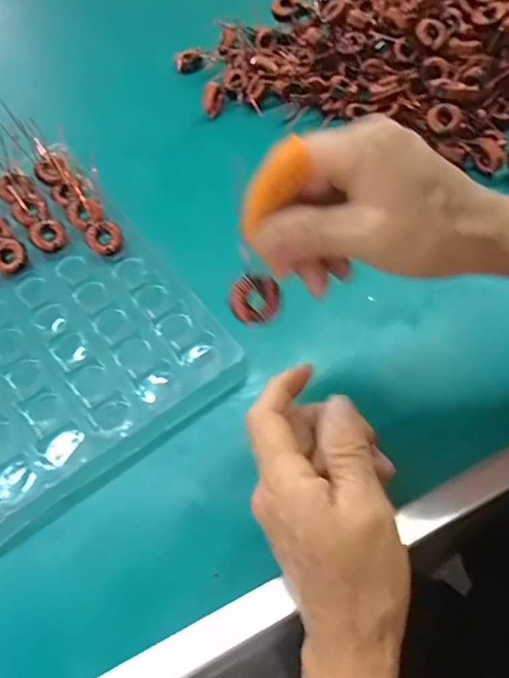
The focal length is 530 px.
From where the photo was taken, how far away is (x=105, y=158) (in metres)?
0.502

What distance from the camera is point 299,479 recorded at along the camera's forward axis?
0.241 metres

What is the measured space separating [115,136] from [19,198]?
5.10 inches

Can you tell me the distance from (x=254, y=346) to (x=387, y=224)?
0.155m

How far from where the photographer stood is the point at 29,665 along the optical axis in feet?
0.918

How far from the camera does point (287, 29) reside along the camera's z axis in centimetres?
52.7

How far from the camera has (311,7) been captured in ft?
1.642

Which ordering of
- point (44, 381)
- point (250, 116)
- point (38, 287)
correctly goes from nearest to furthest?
point (44, 381) → point (38, 287) → point (250, 116)

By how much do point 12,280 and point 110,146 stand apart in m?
0.181

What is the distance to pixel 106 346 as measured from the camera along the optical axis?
1.208 ft

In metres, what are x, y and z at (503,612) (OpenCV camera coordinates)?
(0.198, 0.217, 0.420)

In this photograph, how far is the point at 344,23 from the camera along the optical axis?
481 millimetres

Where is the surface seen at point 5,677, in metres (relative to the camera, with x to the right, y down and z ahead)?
(-0.130, 0.176, 0.276)

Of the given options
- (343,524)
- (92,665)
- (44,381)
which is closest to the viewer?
(343,524)

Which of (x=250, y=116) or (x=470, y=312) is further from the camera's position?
(x=250, y=116)

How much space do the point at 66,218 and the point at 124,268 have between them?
0.235 ft

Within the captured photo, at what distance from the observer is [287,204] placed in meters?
0.251

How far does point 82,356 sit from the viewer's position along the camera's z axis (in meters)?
0.365

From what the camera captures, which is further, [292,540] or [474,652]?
[474,652]

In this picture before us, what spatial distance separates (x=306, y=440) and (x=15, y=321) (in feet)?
0.782

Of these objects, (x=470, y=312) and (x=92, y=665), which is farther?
(x=470, y=312)

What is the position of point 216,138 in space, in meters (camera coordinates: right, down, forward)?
(-0.036, -0.188, 0.496)

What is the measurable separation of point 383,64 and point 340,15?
67 millimetres
